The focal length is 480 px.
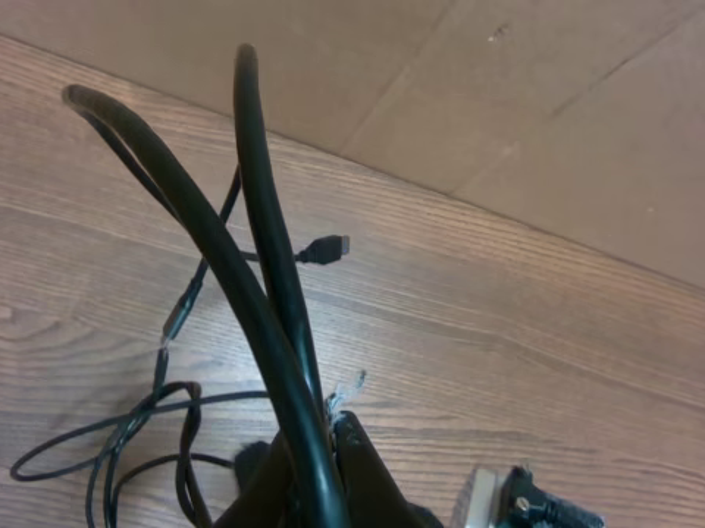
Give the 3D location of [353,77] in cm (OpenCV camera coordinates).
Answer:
(0.0, -17.0, 43.3)

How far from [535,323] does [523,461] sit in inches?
6.33

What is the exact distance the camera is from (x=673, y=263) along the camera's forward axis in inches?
25.95

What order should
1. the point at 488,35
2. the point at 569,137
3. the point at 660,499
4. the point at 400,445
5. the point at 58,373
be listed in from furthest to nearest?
1. the point at 660,499
2. the point at 400,445
3. the point at 569,137
4. the point at 58,373
5. the point at 488,35

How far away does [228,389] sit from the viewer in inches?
17.55

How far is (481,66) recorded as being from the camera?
39.8 centimetres

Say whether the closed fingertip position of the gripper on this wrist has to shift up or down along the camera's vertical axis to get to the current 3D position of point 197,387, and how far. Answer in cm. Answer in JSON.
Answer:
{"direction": "down", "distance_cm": 8.1}

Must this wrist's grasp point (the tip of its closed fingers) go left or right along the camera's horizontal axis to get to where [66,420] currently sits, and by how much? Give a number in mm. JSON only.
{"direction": "left", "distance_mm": 238}

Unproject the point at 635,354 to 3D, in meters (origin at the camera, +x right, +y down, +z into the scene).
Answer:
(0.369, 0.118, 0.638)

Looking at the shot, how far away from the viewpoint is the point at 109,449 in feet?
1.303

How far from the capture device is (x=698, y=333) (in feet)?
2.263

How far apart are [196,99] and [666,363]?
678mm

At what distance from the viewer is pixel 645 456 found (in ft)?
1.968

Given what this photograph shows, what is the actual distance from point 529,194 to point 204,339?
39.6 centimetres

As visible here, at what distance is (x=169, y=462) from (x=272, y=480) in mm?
407

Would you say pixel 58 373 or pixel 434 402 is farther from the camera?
pixel 434 402

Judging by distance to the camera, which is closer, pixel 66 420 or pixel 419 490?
pixel 66 420

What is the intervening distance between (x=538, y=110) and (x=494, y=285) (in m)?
0.223

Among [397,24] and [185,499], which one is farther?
[185,499]

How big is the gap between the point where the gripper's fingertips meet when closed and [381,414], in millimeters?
418

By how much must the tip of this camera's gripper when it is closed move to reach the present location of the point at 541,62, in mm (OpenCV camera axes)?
(154, -194, 289)

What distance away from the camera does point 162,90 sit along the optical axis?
0.494m

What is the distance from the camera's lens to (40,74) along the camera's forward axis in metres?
0.458

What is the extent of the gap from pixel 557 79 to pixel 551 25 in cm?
5.7

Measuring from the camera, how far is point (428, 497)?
0.488m

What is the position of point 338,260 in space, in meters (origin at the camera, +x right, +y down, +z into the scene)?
(-0.016, -0.004, 0.521)

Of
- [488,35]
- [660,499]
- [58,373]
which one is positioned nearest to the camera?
[488,35]
